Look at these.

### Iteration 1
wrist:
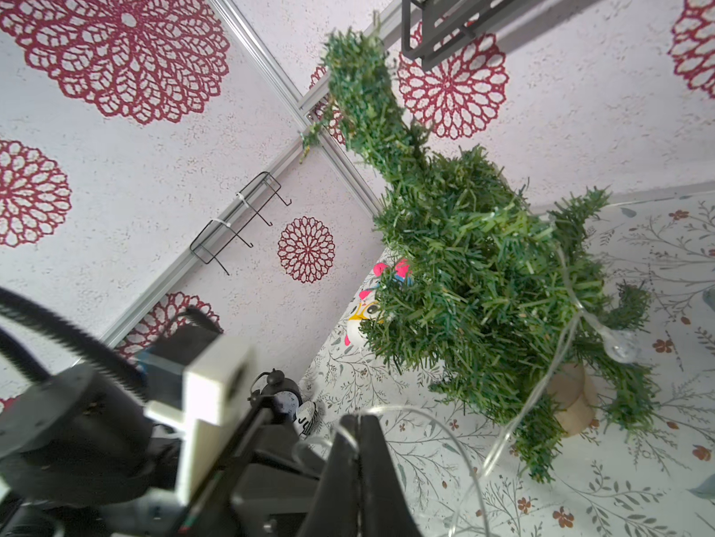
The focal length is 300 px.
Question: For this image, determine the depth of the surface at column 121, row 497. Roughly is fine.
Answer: 168 mm.

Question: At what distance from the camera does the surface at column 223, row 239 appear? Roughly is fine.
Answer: 687 mm.

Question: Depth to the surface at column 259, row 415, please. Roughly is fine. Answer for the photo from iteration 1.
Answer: 204 mm.


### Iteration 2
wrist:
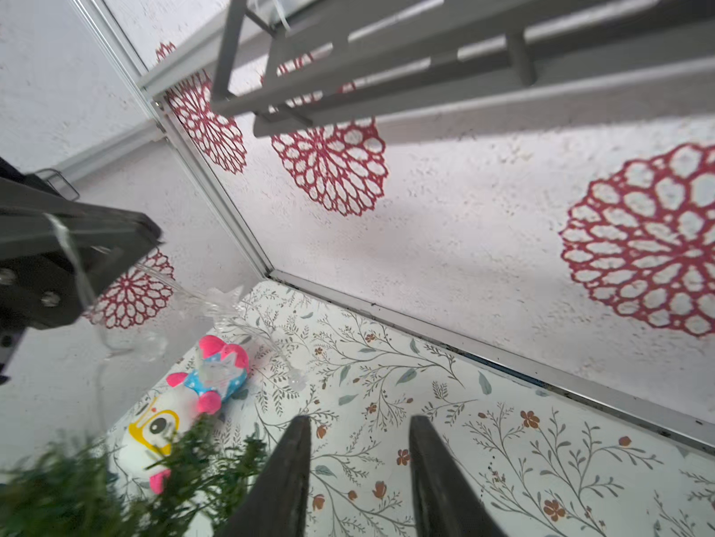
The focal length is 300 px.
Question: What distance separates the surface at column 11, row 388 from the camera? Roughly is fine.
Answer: 514 mm.


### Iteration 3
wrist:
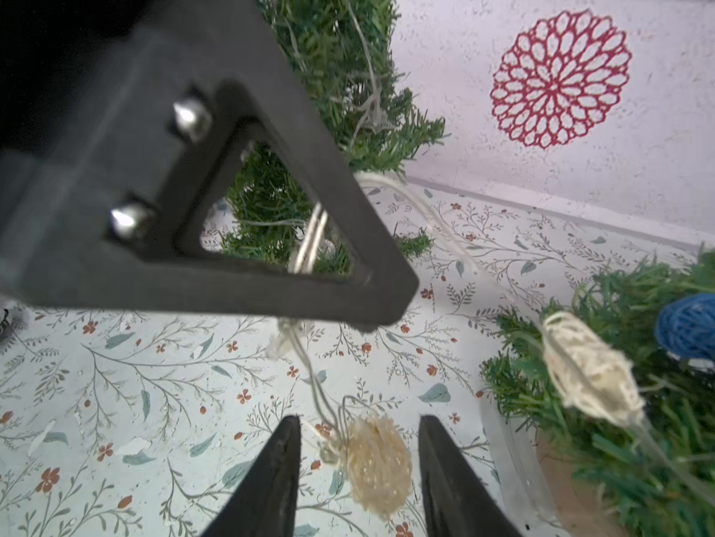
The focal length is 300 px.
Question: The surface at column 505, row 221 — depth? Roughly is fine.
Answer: 496 mm.


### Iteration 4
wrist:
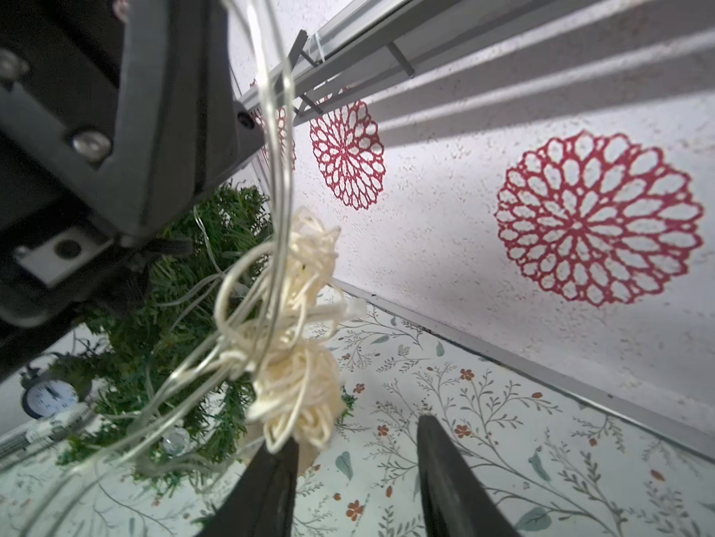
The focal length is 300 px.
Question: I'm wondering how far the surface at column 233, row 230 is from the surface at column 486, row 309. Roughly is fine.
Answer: 358 mm.

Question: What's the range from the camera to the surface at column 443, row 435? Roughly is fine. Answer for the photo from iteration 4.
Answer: 83 mm.

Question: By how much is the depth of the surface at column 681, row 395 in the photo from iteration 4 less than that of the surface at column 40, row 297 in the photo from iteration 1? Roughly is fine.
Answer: 242 mm.

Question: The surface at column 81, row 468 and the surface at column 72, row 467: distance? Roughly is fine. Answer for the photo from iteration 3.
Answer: 8 mm.

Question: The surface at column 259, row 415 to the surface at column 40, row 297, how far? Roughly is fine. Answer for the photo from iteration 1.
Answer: 596 mm.

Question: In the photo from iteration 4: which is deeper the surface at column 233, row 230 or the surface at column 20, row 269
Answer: The surface at column 233, row 230.

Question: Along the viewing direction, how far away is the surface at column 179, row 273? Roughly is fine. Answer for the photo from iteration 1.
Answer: 638 mm.

